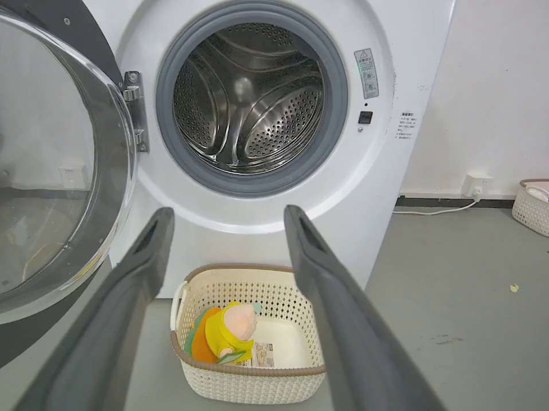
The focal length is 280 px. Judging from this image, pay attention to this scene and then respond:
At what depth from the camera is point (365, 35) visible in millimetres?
455

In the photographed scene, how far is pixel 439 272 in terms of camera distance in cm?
92.8

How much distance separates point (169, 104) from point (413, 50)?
408 millimetres

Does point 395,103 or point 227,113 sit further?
point 227,113

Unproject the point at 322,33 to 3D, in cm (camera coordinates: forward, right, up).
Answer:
(44.5, 7.4, 27.2)

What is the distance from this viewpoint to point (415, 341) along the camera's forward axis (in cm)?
70.1

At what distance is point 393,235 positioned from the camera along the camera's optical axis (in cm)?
108.5

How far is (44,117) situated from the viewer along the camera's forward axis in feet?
0.878

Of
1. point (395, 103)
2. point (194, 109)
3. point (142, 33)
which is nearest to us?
point (142, 33)

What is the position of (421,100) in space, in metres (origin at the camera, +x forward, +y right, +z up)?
(0.501, 0.246, 0.179)

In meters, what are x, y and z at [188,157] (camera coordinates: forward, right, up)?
(0.522, -0.167, 0.092)

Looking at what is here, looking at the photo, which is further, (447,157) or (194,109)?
(447,157)

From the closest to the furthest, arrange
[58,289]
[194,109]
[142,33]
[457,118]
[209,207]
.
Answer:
[58,289]
[142,33]
[209,207]
[194,109]
[457,118]

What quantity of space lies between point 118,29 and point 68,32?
0.410ft

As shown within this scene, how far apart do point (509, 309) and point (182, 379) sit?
0.858 metres

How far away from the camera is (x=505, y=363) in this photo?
0.672 m

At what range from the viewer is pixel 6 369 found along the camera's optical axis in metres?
0.494

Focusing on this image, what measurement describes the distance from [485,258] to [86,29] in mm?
1232

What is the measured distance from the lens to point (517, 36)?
99.1 cm

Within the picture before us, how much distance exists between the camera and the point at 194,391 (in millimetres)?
525

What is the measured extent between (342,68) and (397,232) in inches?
31.24

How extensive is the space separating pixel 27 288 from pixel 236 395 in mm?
387

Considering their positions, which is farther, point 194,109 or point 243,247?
point 194,109
